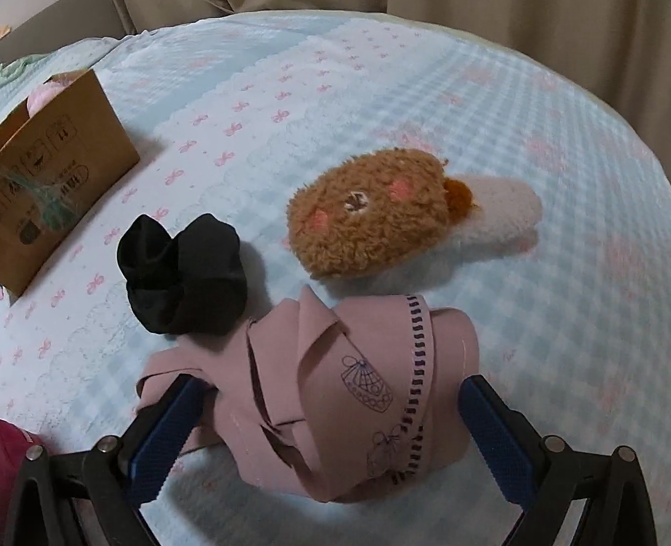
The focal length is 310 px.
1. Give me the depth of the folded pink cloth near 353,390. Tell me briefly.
Roughly 0.088 m.
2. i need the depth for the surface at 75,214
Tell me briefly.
Roughly 0.172 m.
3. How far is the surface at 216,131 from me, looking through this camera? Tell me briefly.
Approximately 0.206 m.
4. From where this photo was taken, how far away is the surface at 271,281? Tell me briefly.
0.134 m, roughly.
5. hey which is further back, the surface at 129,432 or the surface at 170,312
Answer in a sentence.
That's the surface at 170,312.
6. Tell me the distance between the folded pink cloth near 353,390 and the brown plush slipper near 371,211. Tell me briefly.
Looks like 0.057 m.
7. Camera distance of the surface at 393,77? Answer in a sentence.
It's roughly 0.245 m from the lens.
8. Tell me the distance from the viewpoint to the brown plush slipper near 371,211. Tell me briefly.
Estimated at 0.099 m.
